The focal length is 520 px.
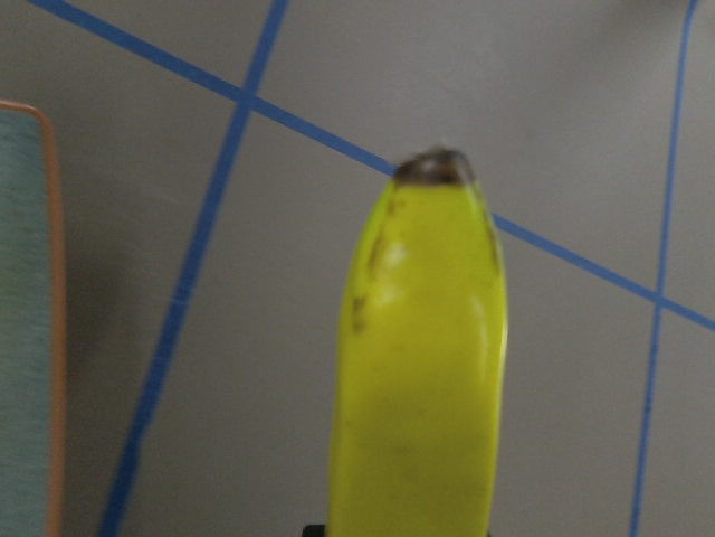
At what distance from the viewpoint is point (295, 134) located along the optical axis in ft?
1.134

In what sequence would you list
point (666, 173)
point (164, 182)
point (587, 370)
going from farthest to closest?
1. point (666, 173)
2. point (587, 370)
3. point (164, 182)

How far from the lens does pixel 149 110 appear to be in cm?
31.2

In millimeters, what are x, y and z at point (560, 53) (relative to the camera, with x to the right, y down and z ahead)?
(174, -187, 445)

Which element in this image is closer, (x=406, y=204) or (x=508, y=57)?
(x=406, y=204)

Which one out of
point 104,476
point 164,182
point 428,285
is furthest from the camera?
point 164,182

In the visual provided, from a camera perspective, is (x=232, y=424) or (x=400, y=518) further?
(x=232, y=424)

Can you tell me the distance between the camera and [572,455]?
0.397 m

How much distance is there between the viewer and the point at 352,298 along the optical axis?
4.91 inches

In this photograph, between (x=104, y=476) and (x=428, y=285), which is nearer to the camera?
(x=428, y=285)

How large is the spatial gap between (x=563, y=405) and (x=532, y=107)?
239 millimetres

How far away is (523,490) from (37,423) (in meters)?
0.315

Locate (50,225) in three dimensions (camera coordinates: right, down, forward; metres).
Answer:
(-0.147, -0.022, 0.248)

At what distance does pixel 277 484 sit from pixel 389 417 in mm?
228

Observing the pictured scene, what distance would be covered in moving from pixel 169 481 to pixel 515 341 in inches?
10.01

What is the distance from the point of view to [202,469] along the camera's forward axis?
0.982ft

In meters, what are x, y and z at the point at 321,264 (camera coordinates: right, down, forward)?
(-0.024, -0.004, 0.341)

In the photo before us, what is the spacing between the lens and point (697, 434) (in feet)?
1.475

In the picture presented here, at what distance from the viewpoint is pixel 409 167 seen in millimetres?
135

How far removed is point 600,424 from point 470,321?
0.357m

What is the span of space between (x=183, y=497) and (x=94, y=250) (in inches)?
5.85

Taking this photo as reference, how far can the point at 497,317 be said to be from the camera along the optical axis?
0.122 meters

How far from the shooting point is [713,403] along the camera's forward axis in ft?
1.515
